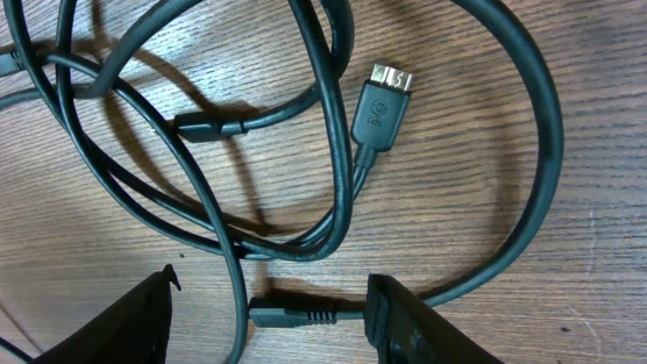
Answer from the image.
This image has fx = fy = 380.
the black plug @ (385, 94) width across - 0.014 metres
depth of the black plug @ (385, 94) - 0.118 metres
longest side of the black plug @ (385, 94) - 0.034 metres
